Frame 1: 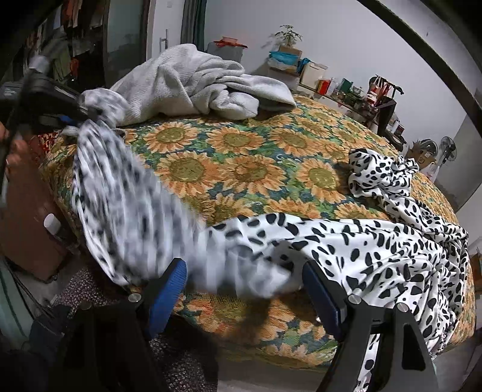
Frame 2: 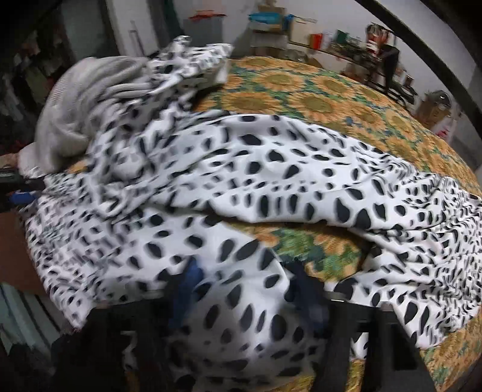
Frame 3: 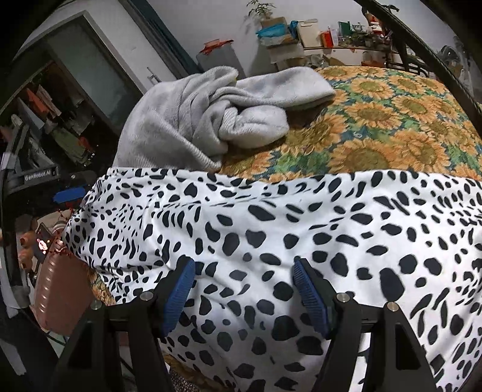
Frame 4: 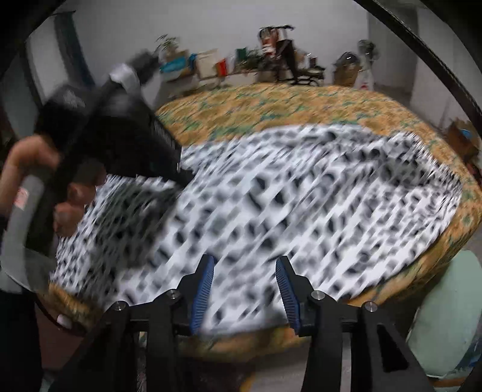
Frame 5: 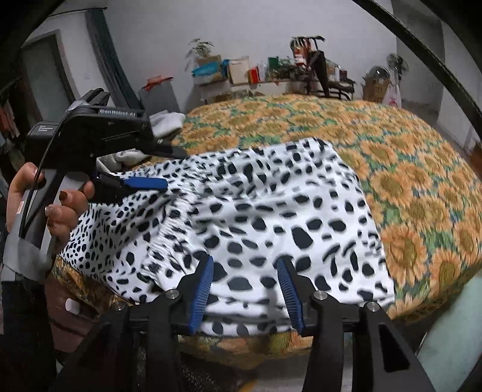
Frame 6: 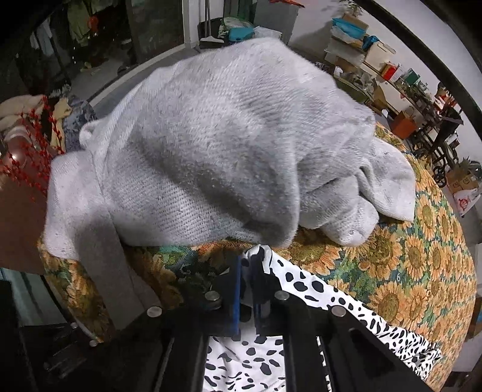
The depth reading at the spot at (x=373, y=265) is 17.8 cm.
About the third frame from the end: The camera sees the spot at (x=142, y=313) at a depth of 6.6 cm.
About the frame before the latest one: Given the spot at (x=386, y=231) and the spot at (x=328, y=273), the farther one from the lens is the spot at (x=386, y=231).
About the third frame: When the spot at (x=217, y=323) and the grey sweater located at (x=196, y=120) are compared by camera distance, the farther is the grey sweater located at (x=196, y=120).
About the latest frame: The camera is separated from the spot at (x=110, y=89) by 128.3 cm.
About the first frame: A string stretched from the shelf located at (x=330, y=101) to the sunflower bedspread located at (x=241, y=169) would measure 216.0 cm.
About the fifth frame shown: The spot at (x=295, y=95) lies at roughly 46.9 cm from the camera.
